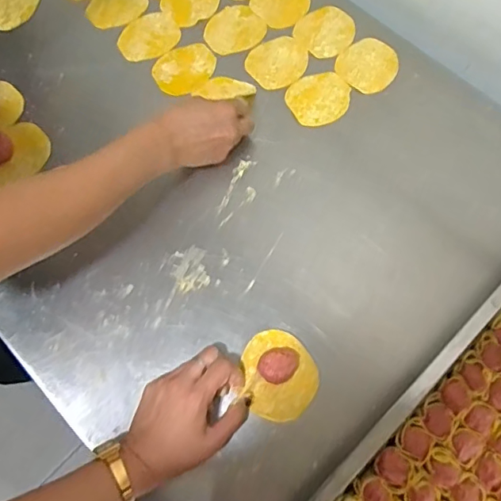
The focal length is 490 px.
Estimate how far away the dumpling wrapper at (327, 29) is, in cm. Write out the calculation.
Endpoints: (308, 52), (347, 14)
True span ≈ 7.6 cm
Span in the image = √((347 − 308)² + (52 − 14)²) = 54 px
Depth = focal length × true span ÷ span in the image = 490 × 7.6 ÷ 54 = 69.0 cm
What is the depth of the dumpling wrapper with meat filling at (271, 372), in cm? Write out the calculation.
Endpoints: (279, 329), (279, 423)
True span ≈ 9.2 cm
Span in the image = 423 − 329 = 94 px
Depth = focal length × true span ÷ span in the image = 490 × 9.2 ÷ 94 = 48.0 cm
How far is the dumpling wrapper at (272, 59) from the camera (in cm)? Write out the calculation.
Endpoints: (253, 79), (302, 44)
True span ≈ 8.1 cm
Span in the image = √((302 − 253)² + (79 − 44)²) = 60 px
Depth = focal length × true span ÷ span in the image = 490 × 8.1 ÷ 60 = 66.2 cm
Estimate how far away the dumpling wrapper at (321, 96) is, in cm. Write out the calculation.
Endpoints: (284, 99), (350, 99)
True span ≈ 8.5 cm
Span in the image = 350 − 284 = 66 px
Depth = focal length × true span ÷ span in the image = 490 × 8.5 ÷ 66 = 63.1 cm
